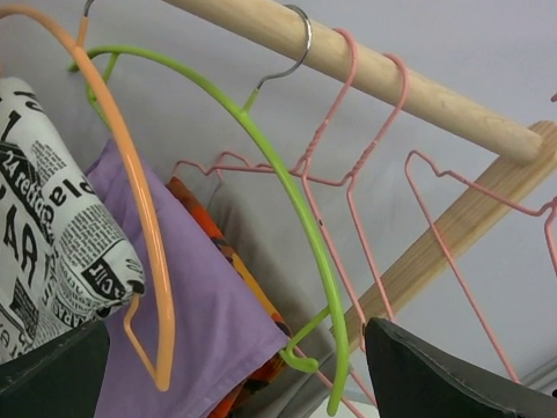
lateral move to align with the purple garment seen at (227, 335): Left by 0.6 centimeters
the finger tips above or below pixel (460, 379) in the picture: Above
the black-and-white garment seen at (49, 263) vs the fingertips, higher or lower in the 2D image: Higher
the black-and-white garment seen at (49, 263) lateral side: Left
